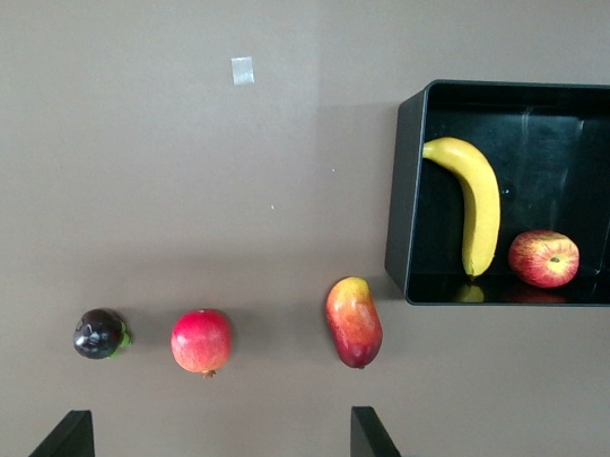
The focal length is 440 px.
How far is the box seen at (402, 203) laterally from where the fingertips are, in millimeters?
Right: 186 mm
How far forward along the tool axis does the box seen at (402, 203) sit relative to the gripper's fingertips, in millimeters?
357 mm
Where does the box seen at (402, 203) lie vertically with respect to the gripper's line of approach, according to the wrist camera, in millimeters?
Up: 89 mm
